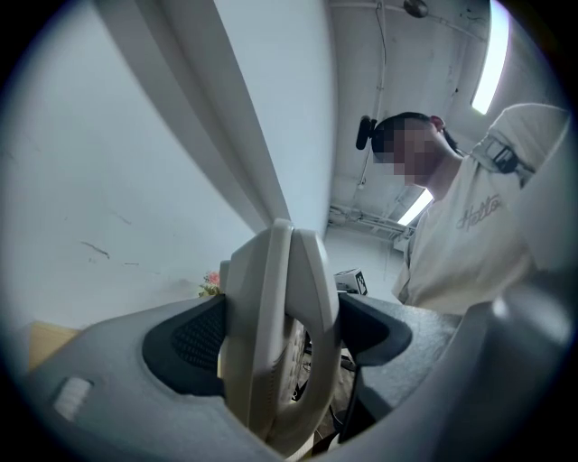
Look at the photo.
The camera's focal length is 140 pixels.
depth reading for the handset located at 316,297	0.06 m
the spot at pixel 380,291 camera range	2.82 m
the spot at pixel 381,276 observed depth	2.97 m
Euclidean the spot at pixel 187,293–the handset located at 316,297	0.60 m
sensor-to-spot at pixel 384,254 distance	3.18 m
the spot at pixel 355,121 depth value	1.52 m
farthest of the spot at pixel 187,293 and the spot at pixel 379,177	the spot at pixel 379,177
